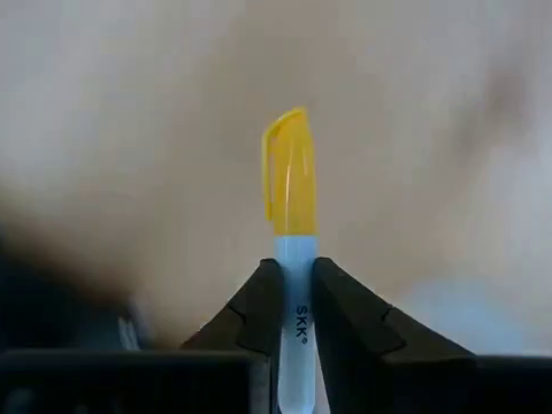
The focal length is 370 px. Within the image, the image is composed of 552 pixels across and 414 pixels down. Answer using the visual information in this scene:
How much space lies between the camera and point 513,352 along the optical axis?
0.811 ft

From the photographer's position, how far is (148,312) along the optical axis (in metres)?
0.21

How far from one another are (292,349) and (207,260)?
0.379 feet

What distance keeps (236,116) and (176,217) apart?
0.194 ft

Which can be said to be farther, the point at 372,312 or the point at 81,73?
the point at 81,73

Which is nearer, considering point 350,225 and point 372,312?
point 372,312

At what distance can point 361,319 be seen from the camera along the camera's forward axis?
0.224 ft

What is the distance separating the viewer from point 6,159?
0.541 feet

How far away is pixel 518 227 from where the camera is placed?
21.1 centimetres

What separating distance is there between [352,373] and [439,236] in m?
0.17

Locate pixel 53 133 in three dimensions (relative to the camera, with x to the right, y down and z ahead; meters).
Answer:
(-0.102, -0.034, 0.163)

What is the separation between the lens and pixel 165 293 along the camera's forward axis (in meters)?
0.20

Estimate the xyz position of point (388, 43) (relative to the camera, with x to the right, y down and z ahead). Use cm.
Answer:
(4.8, -7.1, 16.5)

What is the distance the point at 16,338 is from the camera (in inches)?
7.00

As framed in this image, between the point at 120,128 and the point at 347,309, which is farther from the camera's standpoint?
the point at 120,128

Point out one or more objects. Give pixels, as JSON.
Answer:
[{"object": "yellow cap", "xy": [288, 173]}]

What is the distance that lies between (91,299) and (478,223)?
216 mm

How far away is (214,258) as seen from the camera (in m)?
0.20
